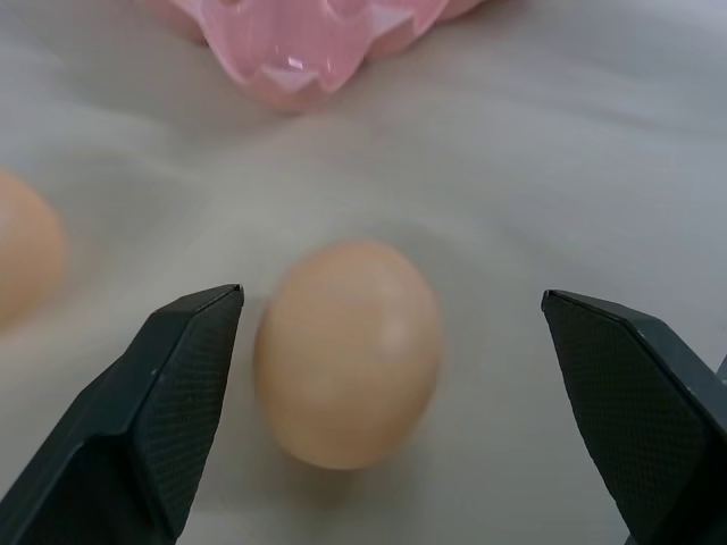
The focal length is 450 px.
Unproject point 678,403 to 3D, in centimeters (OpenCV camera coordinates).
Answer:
(4.4, 1.8, 6.1)

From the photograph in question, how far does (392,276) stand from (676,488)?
2.34 inches

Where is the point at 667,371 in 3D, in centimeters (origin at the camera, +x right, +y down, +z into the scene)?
(4.4, 1.4, 6.4)

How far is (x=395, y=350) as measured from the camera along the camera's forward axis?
0.283 feet

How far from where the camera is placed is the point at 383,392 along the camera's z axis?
0.084m

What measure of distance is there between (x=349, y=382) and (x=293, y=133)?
0.348 ft

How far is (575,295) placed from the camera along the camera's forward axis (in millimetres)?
95

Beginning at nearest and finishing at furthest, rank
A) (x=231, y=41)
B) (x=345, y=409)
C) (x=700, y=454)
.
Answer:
1. (x=700, y=454)
2. (x=345, y=409)
3. (x=231, y=41)

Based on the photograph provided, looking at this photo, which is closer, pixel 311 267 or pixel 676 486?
pixel 676 486

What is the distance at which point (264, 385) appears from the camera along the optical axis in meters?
0.087

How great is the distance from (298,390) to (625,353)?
0.056m

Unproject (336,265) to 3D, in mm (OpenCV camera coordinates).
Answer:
(-6, -2, 95)

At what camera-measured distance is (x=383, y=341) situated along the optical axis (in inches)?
3.37

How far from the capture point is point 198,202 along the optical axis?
13.6 cm

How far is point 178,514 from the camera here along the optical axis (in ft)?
0.218

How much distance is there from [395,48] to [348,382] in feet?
0.492

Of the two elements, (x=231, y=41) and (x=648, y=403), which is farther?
(x=231, y=41)

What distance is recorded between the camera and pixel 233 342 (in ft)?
0.274

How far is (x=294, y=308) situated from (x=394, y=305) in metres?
0.020

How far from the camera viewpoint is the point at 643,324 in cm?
7.3

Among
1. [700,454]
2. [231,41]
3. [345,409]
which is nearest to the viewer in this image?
[700,454]

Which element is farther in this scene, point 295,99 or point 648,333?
point 295,99
